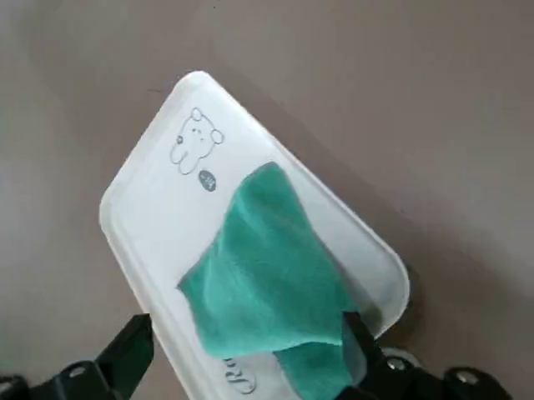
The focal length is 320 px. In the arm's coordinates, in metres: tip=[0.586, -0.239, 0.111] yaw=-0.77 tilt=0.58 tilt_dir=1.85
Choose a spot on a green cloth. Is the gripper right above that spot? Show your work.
Green cloth: pixel (264, 291)
Going straight down, the gripper lands at: (305, 297)
Offset right in the picture ≈ -0.030 m
Offset up in the picture ≈ 0.003 m
Picture right, in the arm's axes = (cos(yaw), sin(yaw)) = (cos(-0.77), sin(-0.77)) = (0.718, -0.696)
Picture up, in the arm's axes = (-sin(yaw), cos(yaw)) = (0.696, 0.718)
Move = offset right × picture right + offset up × picture up = -0.030 × (0.718, -0.696) + 0.003 × (0.696, 0.718) = (-0.019, 0.023) m
New position = tip + move = (0.586, -0.239) + (-0.019, 0.023) = (0.567, -0.216) m
Length of the move = √((-0.019)² + 0.023²) = 0.030 m
Lined up (within 0.02 m)? 0.030 ≥ 0.02, so no
